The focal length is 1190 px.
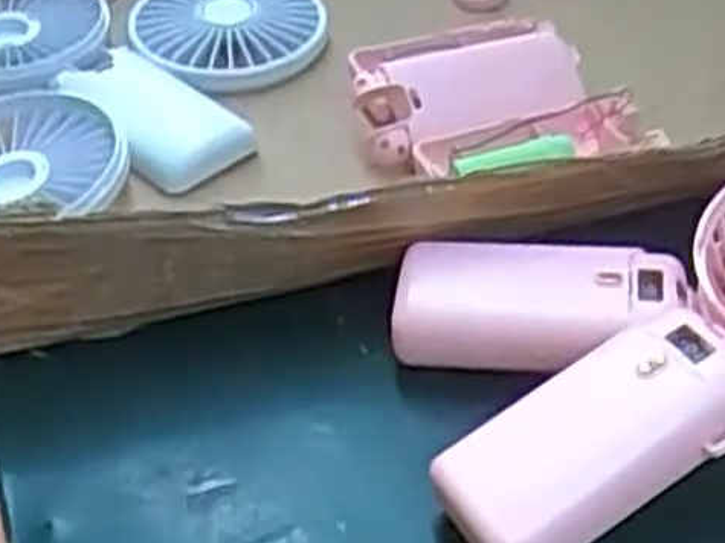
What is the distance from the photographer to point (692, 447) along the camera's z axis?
32.7cm

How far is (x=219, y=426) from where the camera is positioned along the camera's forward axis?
38.5 cm

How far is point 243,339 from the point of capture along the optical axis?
0.41 m

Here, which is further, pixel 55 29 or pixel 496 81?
pixel 55 29

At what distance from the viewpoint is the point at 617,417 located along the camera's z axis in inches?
13.00

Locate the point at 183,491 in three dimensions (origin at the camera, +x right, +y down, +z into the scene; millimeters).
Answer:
(-53, 66, 360)

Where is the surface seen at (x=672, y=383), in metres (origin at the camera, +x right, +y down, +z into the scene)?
(0.087, 0.032, 0.331)

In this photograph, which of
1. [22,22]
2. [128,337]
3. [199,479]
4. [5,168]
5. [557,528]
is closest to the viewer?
[557,528]

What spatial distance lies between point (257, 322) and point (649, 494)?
5.96 inches

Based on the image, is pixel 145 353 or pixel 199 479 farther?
pixel 145 353

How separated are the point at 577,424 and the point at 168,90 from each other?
0.797 feet

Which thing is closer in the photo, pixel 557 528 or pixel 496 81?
pixel 557 528

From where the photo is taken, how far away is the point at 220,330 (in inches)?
16.31

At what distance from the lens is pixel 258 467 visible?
14.52 inches

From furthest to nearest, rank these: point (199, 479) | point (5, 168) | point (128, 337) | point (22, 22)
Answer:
point (22, 22) → point (5, 168) → point (128, 337) → point (199, 479)

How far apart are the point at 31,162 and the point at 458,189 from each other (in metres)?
0.17

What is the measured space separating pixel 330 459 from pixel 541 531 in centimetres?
7.8

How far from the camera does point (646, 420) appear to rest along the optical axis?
12.90 inches

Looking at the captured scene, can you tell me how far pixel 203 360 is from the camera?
40.8cm

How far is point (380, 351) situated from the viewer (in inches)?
15.93

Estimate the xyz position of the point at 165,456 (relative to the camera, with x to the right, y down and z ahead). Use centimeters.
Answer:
(-6.1, 5.8, 37.5)

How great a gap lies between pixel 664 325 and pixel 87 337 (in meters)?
0.19

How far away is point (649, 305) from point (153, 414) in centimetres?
16.4
